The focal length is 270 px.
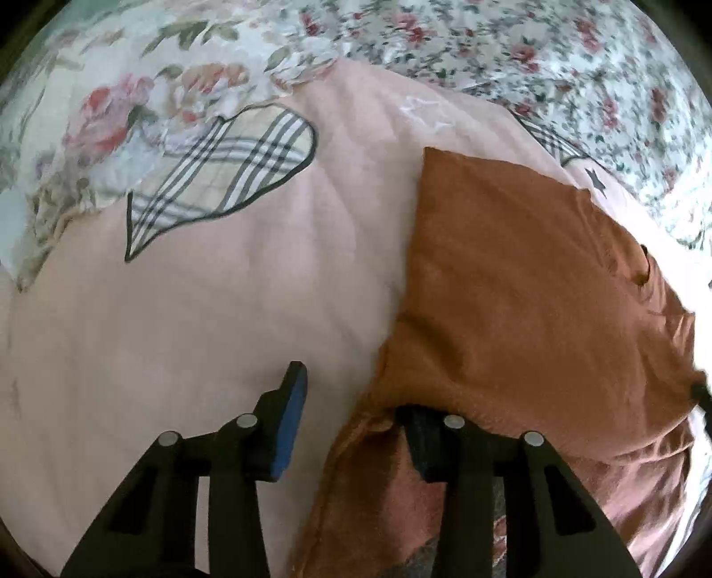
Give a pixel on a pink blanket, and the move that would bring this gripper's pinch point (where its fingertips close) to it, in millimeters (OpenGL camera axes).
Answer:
(222,303), offset (-75, 32, -19)

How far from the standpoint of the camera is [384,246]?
177mm

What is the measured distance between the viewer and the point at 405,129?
224 millimetres

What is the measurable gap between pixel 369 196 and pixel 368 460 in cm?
17.2

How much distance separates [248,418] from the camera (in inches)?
3.10

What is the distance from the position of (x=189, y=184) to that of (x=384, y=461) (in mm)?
242

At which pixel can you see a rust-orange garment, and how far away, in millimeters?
[524, 285], 156 millimeters

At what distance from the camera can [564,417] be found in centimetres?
12.2

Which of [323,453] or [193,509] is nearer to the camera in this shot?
[193,509]

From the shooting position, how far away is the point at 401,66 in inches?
10.74

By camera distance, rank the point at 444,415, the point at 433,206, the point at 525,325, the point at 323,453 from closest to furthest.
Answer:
the point at 444,415, the point at 323,453, the point at 525,325, the point at 433,206

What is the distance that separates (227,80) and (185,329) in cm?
26.7

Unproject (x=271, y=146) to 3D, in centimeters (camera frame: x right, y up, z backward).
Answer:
(-6.8, 13.1, -20.3)

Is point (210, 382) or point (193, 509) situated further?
point (210, 382)

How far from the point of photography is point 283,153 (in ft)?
0.66

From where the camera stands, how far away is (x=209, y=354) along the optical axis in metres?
0.14

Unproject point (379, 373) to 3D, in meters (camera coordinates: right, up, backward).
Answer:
(0.014, -0.037, -0.131)

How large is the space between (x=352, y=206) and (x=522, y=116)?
11.90 inches

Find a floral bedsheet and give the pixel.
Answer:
(533, 49)

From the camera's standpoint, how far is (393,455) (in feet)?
0.37
